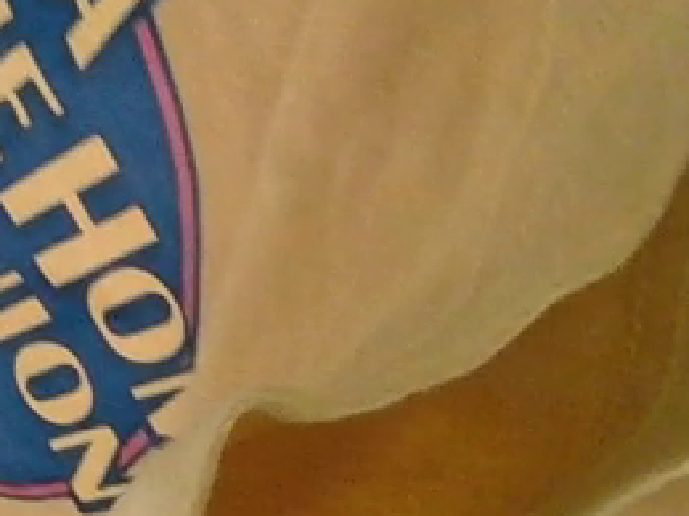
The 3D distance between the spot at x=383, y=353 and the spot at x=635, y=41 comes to 5.3cm.
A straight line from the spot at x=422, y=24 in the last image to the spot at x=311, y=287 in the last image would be 4.3cm long.
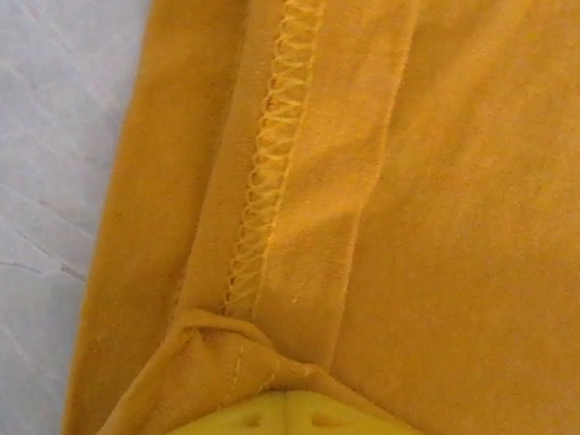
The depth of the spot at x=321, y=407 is 8.3cm.
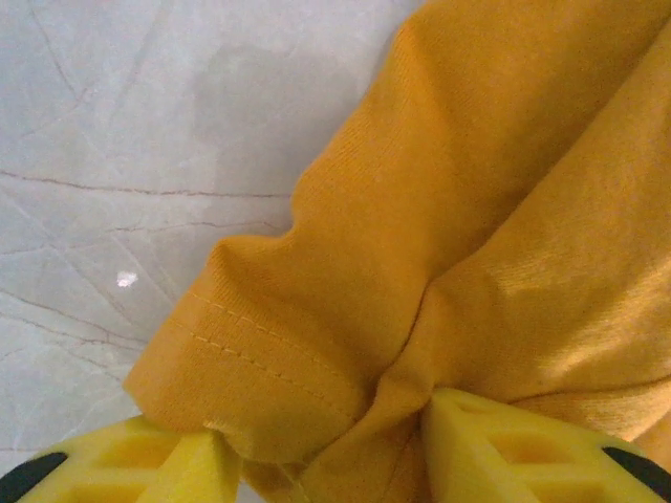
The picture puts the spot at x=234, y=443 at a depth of 7.2cm.
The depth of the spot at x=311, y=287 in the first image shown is 15.7cm.
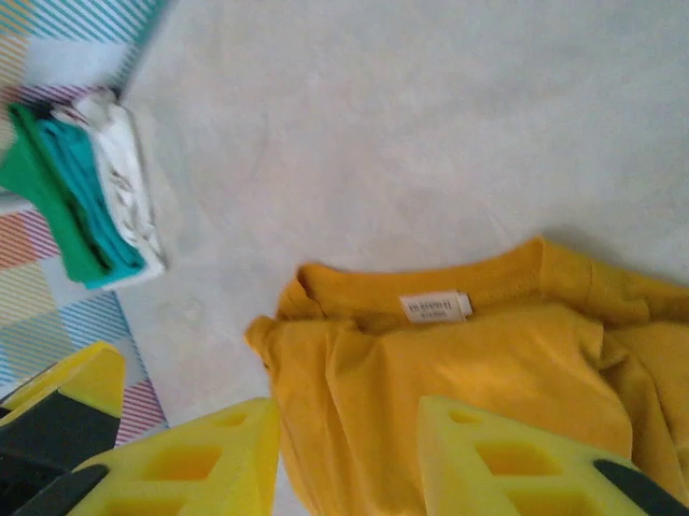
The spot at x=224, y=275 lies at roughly 40.5cm from the camera.
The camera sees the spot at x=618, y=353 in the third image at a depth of 8.0cm.
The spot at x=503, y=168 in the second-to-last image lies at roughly 8.0cm from the camera.
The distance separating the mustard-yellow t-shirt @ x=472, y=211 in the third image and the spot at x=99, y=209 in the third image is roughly 7.2cm.
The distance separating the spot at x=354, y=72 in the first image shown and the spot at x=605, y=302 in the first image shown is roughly 4.4cm.
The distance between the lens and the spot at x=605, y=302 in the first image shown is 13.1cm.
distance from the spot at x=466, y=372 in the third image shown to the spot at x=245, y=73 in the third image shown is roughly 7.1cm
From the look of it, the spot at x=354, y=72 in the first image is 14.1cm from the camera.
